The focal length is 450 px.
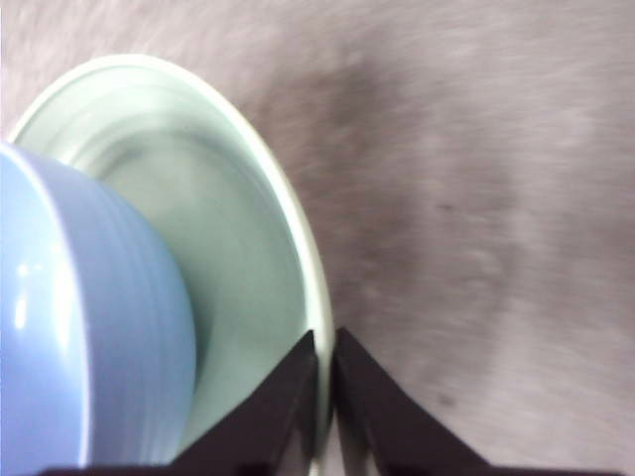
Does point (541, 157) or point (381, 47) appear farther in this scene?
point (381, 47)

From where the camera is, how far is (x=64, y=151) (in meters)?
0.179

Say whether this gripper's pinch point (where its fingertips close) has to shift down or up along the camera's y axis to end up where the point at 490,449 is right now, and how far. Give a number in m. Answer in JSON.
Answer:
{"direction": "down", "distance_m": 0.049}

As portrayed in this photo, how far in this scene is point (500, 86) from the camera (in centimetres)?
19.0

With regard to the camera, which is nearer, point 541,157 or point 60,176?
point 60,176

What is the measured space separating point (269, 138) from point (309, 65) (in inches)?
1.79

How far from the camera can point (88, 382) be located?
99mm

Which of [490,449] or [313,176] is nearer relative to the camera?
[490,449]

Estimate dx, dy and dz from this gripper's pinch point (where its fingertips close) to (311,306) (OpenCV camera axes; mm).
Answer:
(-5, -12, -12)

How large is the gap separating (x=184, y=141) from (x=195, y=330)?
7.2 cm

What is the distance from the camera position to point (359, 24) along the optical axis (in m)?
0.236

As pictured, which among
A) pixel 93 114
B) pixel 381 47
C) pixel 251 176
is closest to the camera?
pixel 251 176

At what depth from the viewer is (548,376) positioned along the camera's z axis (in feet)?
0.526

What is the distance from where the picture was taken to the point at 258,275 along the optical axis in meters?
0.155

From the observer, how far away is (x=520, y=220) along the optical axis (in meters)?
0.176

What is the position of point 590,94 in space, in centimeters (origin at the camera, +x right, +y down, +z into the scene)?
(10.1, -5.4, 17.2)

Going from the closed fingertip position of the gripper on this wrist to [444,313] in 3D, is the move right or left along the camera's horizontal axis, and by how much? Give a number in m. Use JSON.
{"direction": "right", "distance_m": 0.048}

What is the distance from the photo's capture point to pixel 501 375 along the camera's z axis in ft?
0.553

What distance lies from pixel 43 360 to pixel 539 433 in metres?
0.179

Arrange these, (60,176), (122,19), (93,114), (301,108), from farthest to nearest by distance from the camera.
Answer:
(122,19) > (301,108) > (93,114) > (60,176)

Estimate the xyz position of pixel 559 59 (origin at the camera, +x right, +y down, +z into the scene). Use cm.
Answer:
(9.4, -7.2, 18.1)

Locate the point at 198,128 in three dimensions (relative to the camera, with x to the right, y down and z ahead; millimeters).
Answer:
(-45, -39, 160)

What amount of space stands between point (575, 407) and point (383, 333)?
0.076 metres

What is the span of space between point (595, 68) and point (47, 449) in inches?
9.36

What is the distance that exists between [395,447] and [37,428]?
0.136 meters

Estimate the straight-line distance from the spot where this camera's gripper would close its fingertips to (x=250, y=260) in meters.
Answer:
0.049

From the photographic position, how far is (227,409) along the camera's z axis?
16.0 cm
